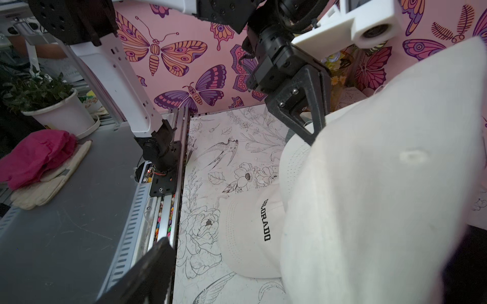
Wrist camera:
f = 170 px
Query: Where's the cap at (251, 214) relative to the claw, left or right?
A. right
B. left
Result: A
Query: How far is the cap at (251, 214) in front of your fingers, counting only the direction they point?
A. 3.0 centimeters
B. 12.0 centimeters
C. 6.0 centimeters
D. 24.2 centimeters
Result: D
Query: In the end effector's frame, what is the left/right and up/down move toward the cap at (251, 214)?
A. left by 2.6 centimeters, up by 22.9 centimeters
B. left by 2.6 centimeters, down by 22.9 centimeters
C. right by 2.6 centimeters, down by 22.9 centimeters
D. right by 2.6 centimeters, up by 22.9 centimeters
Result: C
